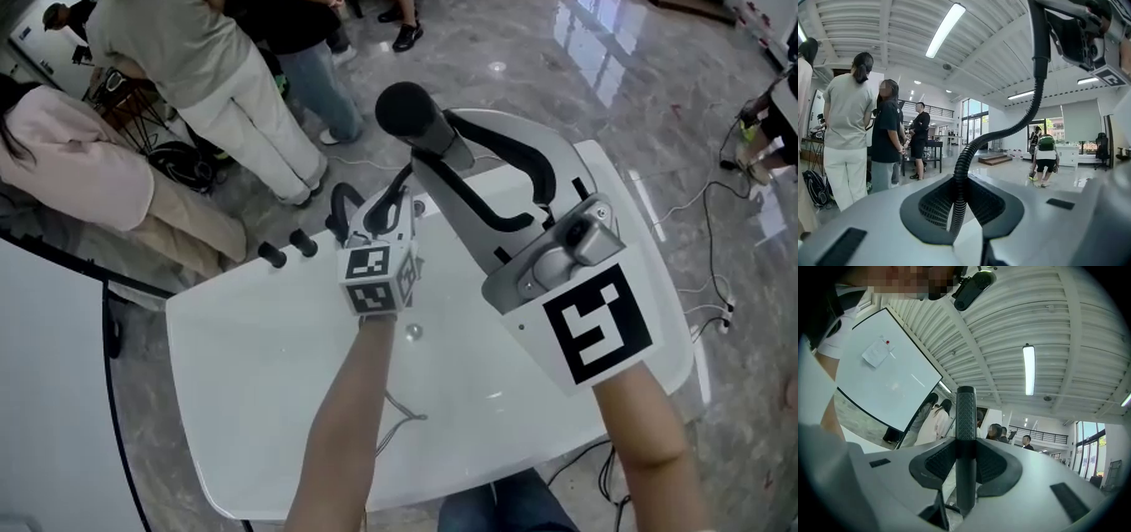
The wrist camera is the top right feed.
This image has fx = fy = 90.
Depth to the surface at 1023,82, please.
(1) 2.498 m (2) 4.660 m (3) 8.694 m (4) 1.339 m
(1)
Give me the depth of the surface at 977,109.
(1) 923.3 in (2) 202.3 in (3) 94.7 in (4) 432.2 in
(2)
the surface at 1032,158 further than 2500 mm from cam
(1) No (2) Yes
(2)
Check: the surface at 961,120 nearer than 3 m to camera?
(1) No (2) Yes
(1)
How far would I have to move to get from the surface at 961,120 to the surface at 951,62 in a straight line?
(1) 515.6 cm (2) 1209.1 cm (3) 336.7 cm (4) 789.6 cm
(3)
